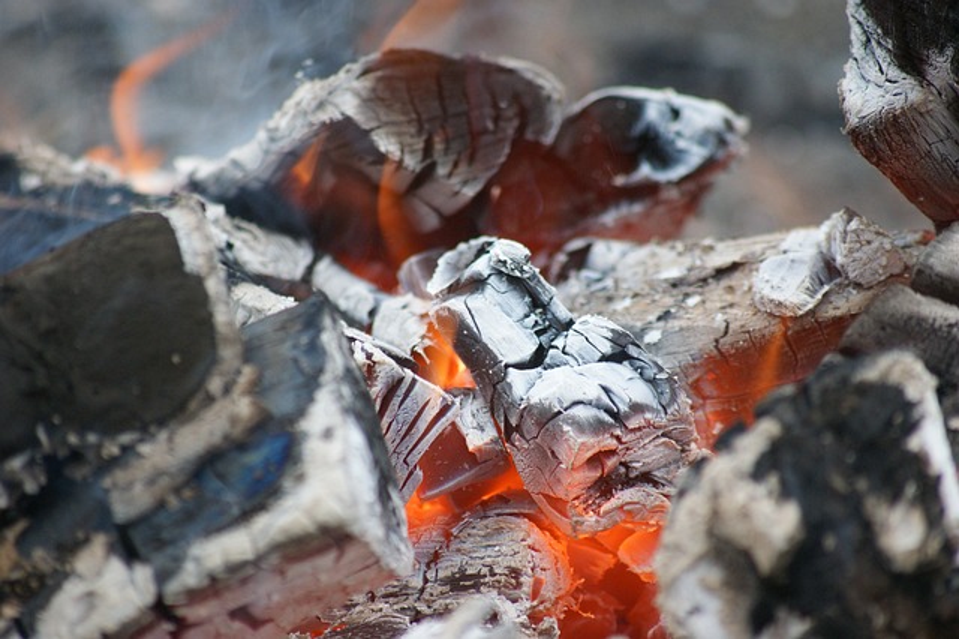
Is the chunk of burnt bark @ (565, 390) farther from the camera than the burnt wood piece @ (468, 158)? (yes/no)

No.

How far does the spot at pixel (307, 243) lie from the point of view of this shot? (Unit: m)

0.404 m.

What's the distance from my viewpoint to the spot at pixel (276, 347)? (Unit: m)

0.262 m.

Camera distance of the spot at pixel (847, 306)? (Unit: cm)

33.5 cm.

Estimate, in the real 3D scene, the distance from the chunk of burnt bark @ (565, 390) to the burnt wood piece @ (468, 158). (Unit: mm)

123 mm.

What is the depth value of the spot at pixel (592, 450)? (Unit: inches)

12.2 in.

